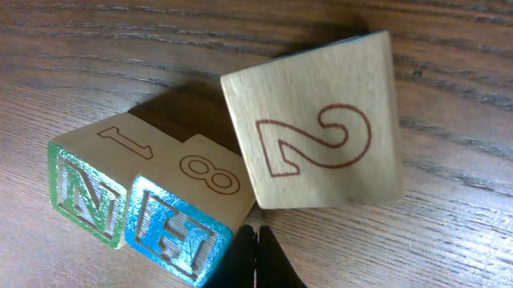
**Question:** To tow the blue block seen at (x=173, y=233) over to the pale block seen at (x=313, y=105), which way should the robot drag it, right or left?
**Answer:** Right.

**Question:** Looking at the front of a transparency of this image, is the blue block seen at (x=173, y=233) on the left or right of the pale block seen at (x=313, y=105)?
**Answer:** Left.

